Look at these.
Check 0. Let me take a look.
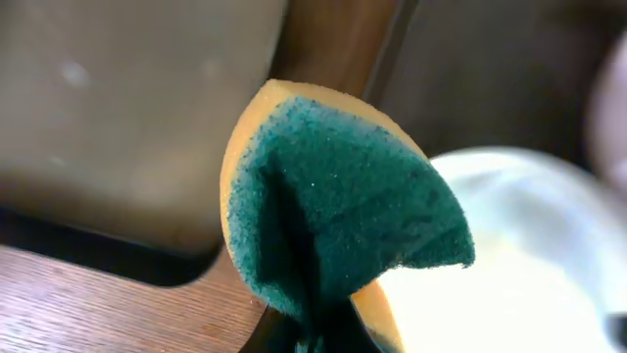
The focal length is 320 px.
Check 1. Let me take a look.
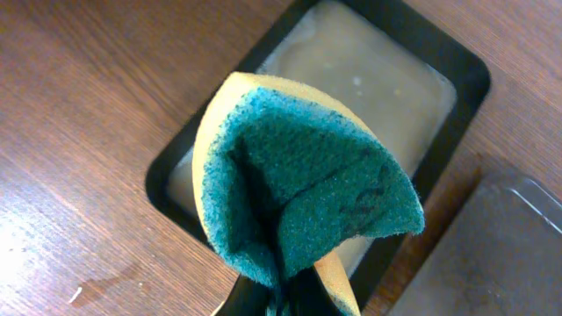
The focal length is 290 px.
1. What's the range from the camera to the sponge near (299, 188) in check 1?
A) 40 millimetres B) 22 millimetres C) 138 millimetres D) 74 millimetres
D
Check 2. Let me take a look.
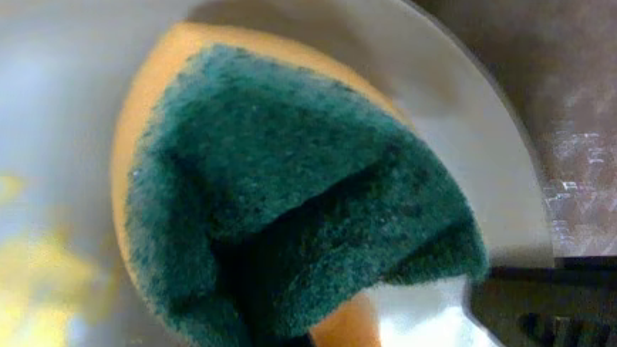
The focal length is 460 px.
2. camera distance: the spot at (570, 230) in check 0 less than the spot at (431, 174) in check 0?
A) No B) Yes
A
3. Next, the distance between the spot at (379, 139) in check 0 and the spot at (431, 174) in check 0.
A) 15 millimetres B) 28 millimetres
A
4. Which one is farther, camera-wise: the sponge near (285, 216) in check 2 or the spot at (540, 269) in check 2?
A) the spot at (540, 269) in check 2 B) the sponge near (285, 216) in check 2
A
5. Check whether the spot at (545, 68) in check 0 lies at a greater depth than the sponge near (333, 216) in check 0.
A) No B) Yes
B
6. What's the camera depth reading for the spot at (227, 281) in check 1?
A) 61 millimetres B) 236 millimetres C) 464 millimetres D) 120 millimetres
B
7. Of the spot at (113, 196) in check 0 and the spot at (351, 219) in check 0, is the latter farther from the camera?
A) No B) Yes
A
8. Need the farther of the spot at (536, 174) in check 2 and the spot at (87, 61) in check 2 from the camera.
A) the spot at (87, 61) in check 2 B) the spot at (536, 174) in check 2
B
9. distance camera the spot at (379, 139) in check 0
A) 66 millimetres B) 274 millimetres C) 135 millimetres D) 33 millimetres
A
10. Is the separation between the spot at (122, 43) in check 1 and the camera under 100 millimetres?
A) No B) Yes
A
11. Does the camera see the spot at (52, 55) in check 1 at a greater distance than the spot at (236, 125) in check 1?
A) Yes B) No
A
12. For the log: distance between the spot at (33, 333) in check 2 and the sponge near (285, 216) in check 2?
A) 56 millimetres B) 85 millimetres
A
